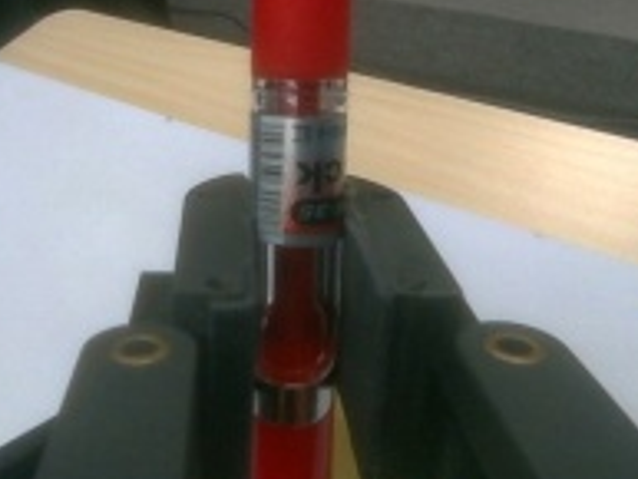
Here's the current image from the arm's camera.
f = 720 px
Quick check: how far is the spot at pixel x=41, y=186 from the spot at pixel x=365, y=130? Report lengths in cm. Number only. 17.6
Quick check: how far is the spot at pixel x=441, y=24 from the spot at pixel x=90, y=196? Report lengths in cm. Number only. 138.2
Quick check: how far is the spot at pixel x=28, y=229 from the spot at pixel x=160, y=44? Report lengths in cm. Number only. 18.8
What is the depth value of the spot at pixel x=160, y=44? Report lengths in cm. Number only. 47.1
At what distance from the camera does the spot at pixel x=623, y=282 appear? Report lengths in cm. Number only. 29.5
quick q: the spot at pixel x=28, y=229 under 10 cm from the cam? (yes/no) No
